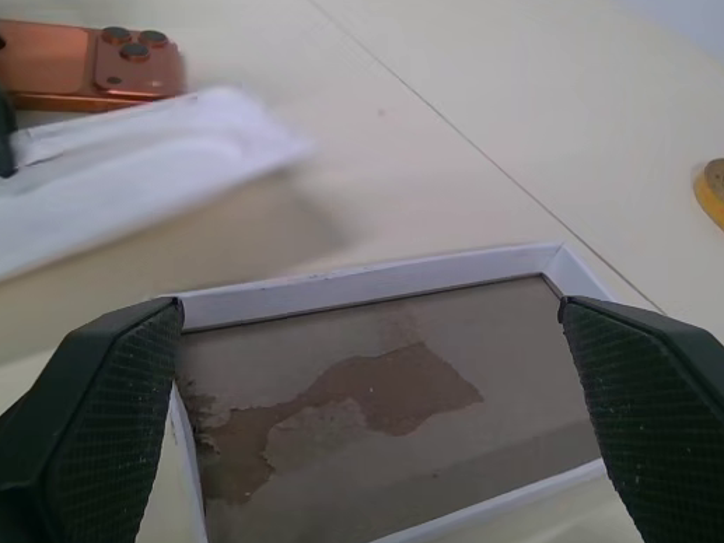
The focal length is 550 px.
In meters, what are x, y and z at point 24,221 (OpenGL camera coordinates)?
(-0.134, 0.020, -0.210)

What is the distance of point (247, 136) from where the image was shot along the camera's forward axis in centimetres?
28.2

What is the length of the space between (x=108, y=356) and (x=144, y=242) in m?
0.162

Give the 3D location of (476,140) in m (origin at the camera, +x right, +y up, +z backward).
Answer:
(0.070, 0.080, -0.345)

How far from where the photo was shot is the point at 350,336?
211 millimetres

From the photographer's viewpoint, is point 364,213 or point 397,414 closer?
point 397,414

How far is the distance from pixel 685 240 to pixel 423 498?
0.239 metres

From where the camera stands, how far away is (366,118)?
33.4 centimetres

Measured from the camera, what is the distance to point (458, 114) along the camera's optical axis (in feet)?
1.199

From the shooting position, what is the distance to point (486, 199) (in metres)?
0.303

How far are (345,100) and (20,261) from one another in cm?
21.4

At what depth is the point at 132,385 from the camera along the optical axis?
0.242 ft

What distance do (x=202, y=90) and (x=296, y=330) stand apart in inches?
7.25

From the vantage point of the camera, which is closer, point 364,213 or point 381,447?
point 381,447

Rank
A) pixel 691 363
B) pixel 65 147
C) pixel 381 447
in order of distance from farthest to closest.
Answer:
pixel 65 147 → pixel 381 447 → pixel 691 363

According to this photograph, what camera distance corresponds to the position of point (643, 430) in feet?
0.259

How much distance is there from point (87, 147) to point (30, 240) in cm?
6.1

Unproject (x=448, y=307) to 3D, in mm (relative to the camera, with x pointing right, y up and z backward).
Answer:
(36, -15, -234)

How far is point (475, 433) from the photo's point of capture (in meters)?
0.193

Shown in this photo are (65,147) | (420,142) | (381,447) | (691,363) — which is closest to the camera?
(691,363)

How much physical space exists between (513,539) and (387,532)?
39 mm

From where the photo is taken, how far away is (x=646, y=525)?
78 millimetres

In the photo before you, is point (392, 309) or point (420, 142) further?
point (420, 142)
